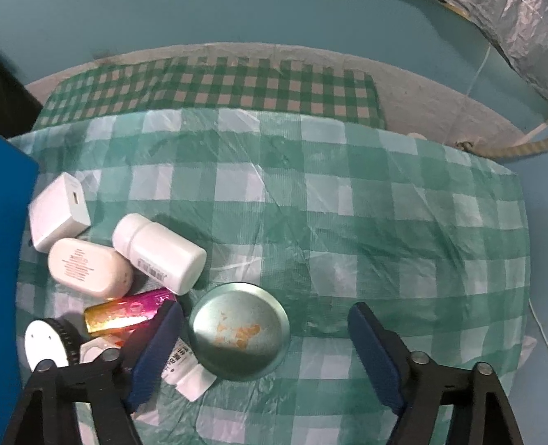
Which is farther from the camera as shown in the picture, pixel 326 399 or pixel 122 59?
pixel 122 59

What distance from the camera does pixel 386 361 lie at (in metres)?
0.070

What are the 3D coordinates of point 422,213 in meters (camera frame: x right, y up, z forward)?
(0.119, 0.009, 0.178)

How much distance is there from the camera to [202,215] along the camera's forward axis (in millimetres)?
172

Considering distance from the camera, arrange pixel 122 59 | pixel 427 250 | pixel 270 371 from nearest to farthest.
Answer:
1. pixel 270 371
2. pixel 427 250
3. pixel 122 59

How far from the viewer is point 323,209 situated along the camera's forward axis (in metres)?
0.175

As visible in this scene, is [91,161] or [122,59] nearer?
[91,161]

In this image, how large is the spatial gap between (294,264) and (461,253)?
0.479 ft

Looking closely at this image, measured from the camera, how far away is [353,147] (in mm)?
189

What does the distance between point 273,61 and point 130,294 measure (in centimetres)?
69.3

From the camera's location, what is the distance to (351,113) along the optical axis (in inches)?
23.32

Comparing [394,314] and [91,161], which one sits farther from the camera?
[91,161]

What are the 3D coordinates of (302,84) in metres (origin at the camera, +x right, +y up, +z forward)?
(0.079, 0.375, 0.614)

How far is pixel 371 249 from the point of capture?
0.169 metres

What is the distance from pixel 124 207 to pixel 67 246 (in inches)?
2.13

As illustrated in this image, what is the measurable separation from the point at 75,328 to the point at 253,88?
0.649 meters

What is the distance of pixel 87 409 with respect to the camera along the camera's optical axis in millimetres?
124

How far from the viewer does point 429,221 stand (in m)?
0.177

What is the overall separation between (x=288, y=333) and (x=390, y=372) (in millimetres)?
45

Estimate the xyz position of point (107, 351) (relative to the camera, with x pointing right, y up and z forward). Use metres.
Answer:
(-0.057, -0.043, 0.065)

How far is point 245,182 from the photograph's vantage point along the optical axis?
178mm

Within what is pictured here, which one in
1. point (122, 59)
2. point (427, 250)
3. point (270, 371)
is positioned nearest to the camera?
point (270, 371)
